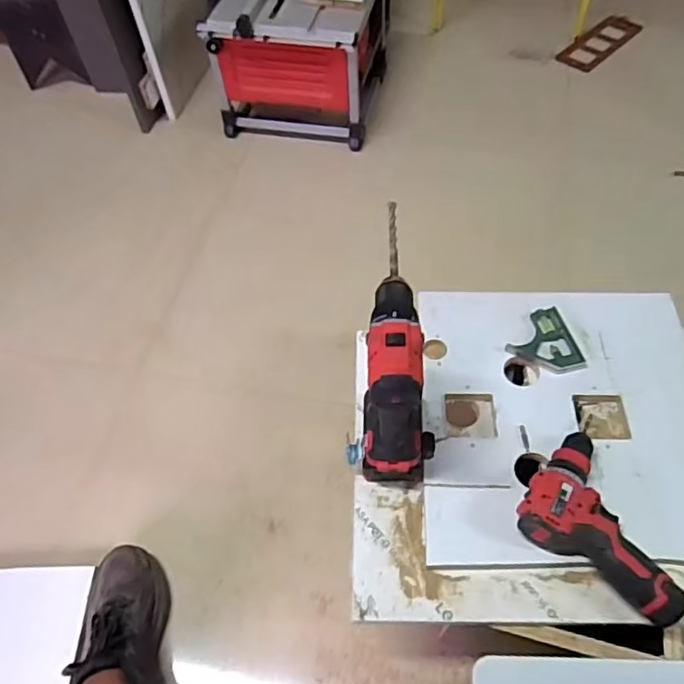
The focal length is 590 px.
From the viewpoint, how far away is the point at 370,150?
4.619 feet

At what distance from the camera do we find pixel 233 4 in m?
1.263

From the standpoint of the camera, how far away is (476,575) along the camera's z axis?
0.687 meters

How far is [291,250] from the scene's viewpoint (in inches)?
50.59

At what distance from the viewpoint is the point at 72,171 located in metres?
1.601

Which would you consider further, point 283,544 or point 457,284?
point 457,284

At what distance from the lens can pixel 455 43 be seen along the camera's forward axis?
1658 millimetres

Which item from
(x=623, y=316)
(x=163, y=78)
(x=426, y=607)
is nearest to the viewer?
(x=426, y=607)

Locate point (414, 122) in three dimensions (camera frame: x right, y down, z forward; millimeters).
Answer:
(179, -534, 1433)

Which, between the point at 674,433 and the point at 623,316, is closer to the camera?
the point at 674,433

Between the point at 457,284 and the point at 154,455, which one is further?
the point at 457,284

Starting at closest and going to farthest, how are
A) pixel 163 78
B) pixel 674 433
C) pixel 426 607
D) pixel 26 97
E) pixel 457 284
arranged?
pixel 426 607
pixel 674 433
pixel 457 284
pixel 163 78
pixel 26 97

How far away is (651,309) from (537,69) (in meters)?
0.968

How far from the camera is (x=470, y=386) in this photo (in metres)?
0.796

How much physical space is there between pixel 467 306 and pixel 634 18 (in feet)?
4.562

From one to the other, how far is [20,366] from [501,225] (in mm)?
1011

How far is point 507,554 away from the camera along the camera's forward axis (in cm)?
68.5

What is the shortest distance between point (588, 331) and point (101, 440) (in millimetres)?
815

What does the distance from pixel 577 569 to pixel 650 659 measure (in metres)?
0.109

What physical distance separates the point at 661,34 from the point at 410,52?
70.5cm

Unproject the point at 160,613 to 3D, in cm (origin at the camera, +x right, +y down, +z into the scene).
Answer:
(-25.7, 38.7, 84.3)

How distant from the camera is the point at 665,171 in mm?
1309

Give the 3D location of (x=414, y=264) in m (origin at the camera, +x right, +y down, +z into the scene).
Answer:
(0.163, -0.171, 1.303)
